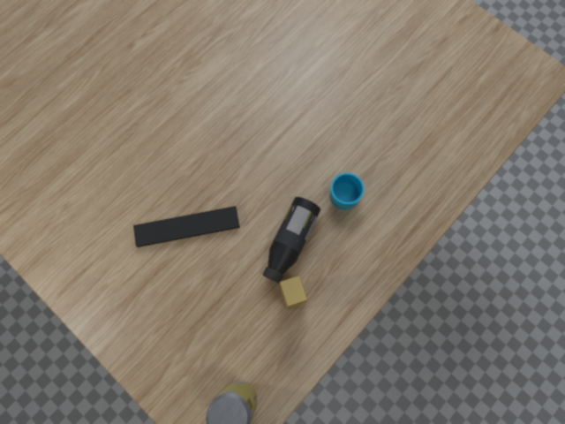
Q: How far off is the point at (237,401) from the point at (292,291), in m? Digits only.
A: 0.15
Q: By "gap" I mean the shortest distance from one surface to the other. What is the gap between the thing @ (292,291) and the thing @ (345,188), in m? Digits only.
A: 0.14
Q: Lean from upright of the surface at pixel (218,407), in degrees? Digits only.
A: 89
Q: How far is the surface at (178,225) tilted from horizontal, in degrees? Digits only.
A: 0
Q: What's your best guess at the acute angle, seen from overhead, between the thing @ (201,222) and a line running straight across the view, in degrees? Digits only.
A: 11
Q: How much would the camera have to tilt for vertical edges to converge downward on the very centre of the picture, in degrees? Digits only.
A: 15
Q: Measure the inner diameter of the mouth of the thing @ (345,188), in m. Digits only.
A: 0.05
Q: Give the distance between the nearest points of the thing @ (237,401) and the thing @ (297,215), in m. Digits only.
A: 0.15
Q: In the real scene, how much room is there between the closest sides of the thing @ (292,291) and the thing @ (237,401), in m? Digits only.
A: 0.12
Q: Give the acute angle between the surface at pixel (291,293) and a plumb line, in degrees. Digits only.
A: 90
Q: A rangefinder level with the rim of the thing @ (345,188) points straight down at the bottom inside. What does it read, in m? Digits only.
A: 0.04
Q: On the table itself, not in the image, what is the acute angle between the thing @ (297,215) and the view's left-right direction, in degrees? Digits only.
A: 64
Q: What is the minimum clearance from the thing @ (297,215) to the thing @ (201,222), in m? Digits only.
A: 0.06
